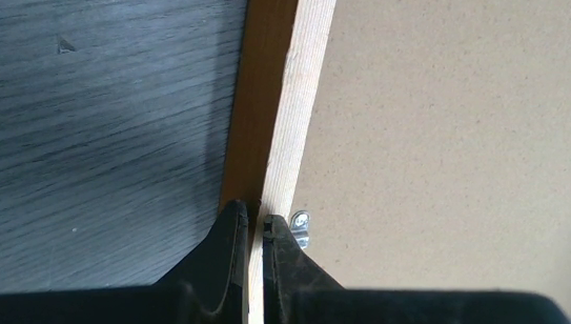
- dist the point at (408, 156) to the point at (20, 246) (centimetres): 15.2
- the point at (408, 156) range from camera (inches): 7.9
